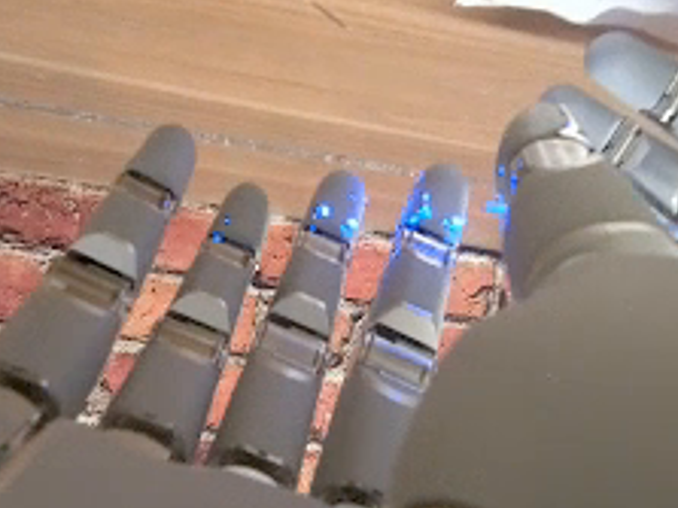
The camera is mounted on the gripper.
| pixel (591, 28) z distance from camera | 23 cm. |
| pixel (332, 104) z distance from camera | 34 cm. |
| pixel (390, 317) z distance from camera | 14 cm. |
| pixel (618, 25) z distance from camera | 23 cm. |
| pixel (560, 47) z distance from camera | 25 cm. |
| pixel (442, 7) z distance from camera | 23 cm. |
